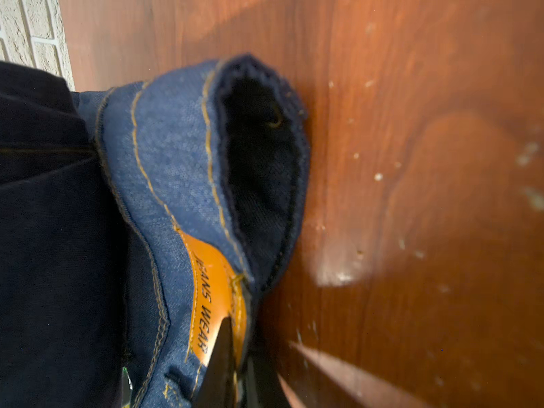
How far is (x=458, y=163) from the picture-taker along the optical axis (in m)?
0.044

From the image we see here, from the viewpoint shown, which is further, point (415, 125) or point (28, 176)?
point (28, 176)

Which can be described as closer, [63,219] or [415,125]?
[415,125]

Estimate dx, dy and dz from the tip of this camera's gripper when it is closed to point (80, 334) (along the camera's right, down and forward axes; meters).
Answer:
(-0.077, 0.010, 0.004)

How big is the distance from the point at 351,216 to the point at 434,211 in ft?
0.049

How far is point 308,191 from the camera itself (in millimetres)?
63

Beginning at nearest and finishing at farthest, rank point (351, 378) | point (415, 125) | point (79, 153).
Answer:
point (415, 125), point (351, 378), point (79, 153)

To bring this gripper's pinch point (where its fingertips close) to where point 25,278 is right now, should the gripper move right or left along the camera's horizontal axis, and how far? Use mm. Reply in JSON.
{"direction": "left", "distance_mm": 79}

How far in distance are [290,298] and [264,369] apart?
0.020 m

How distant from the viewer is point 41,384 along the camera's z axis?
0.085 meters

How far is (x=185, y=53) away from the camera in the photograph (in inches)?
3.67

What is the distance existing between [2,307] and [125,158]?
0.066 m

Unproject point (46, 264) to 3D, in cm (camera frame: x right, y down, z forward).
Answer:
(-9.2, 2.3, 8.2)

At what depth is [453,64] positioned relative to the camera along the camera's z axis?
0.041m

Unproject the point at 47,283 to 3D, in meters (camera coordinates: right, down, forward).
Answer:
(-0.093, 0.031, 0.083)

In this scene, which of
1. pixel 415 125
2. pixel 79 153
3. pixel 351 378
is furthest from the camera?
pixel 79 153

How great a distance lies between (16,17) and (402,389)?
2.774ft

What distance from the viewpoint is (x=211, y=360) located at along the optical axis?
0.210 ft

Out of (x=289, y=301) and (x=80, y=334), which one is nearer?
(x=289, y=301)

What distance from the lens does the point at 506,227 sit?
42 mm

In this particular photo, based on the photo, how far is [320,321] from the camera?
0.230 feet

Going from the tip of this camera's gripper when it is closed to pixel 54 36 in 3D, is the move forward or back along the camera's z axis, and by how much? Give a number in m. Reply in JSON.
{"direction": "forward", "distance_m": 0.401}

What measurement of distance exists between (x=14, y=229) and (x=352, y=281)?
11.1 cm

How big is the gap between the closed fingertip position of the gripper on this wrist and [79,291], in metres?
0.076

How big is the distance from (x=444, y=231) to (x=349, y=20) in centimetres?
4.3

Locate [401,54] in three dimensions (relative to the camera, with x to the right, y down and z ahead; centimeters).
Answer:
(2.3, -2.6, 4.5)

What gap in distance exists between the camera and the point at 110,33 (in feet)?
0.550
